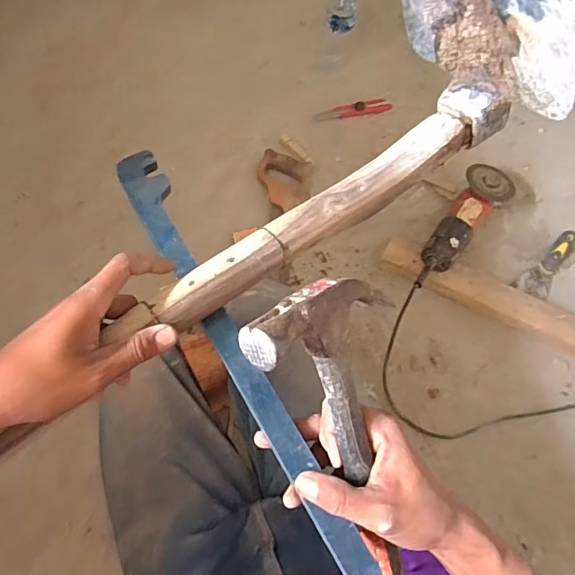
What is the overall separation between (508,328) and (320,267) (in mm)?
361

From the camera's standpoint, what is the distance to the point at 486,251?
957mm

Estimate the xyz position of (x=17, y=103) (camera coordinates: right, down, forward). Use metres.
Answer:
(-0.586, -0.401, 0.957)

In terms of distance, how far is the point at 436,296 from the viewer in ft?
3.00

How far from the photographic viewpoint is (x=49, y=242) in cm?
92.3

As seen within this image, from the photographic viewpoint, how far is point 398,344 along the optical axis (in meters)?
0.89

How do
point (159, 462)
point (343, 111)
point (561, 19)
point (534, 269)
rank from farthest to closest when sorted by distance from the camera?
point (343, 111)
point (534, 269)
point (159, 462)
point (561, 19)

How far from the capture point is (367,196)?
41.3cm

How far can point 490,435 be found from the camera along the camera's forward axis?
0.84 metres

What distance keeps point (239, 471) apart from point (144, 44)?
98.9cm

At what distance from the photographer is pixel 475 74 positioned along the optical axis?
43.6 cm

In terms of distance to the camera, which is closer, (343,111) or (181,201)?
(181,201)

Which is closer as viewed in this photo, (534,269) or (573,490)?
(573,490)

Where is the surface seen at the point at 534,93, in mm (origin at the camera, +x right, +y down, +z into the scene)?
(207, -165, 404)

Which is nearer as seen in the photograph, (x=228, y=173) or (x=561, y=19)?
(x=561, y=19)

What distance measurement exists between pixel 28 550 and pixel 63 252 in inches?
20.51

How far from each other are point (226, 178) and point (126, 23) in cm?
50.2

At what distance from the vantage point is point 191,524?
1.658 ft

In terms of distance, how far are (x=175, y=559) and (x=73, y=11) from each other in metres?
1.17

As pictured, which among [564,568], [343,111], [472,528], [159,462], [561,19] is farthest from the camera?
[343,111]

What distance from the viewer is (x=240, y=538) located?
515 mm

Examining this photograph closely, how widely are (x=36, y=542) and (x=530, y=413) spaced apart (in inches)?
32.92

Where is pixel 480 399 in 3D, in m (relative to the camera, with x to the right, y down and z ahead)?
(0.332, 0.192, 0.865)
